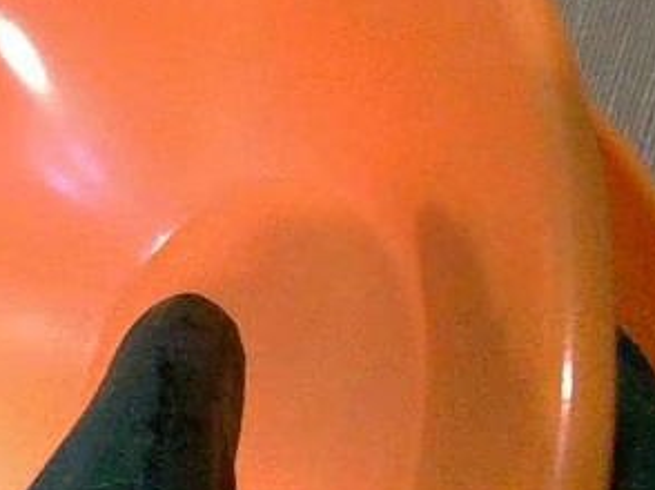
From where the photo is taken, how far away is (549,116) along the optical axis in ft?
0.241

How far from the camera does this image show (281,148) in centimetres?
17.3

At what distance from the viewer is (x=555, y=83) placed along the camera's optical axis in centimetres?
7.4

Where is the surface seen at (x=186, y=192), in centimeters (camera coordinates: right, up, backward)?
(-3.1, 1.1, -19.7)

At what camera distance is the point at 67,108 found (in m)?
0.205

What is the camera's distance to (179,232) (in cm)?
20.0

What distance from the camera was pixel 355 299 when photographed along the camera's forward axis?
15.3 cm

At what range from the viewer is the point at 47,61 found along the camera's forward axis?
20.3 centimetres

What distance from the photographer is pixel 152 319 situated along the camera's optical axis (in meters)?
0.088

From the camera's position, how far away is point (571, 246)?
2.72 inches
